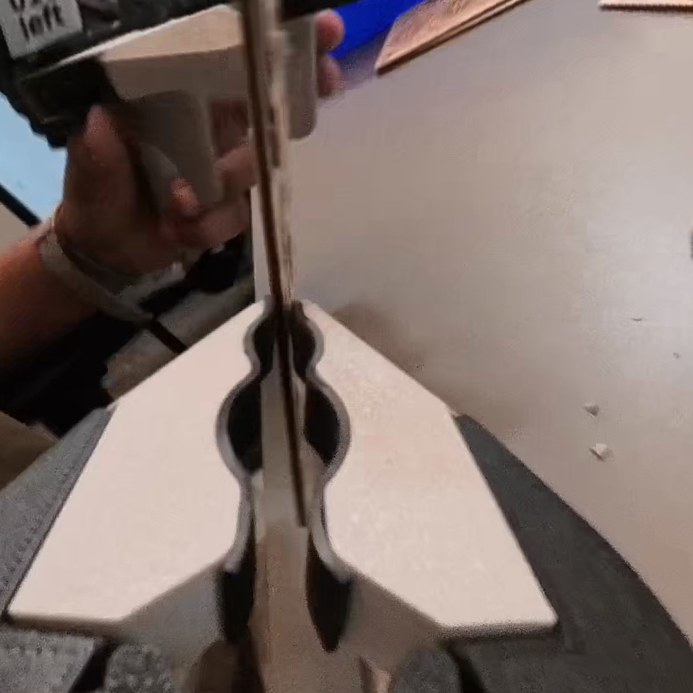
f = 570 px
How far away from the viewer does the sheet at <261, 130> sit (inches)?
~4.3 inches
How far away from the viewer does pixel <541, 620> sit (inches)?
~2.6 inches
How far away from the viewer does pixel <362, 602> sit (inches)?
~2.7 inches
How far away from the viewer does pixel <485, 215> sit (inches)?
~10.9 inches
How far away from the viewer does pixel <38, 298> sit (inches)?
~14.1 inches
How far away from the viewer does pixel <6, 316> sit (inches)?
~14.4 inches
